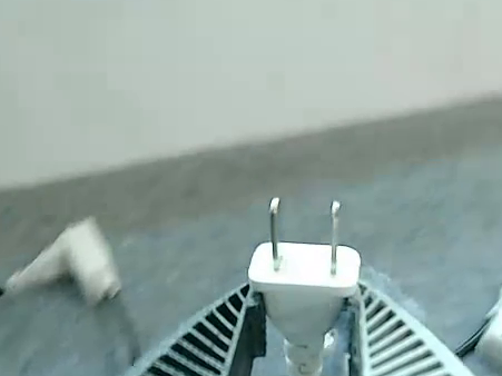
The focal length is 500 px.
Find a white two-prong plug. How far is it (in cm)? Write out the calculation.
Location: (304, 280)
Edge pixels: (249, 267), (344, 300)
Apparent size = √((344 - 249)² + (300 - 267)²) = 101 px
True size ≈ 2.4 cm
Depth = focal length × true size / apparent size = 500 × 2.4 / 101 = 11.9 cm
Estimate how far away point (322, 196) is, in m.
0.415
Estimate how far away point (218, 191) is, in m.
0.418
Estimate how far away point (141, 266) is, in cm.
34.2
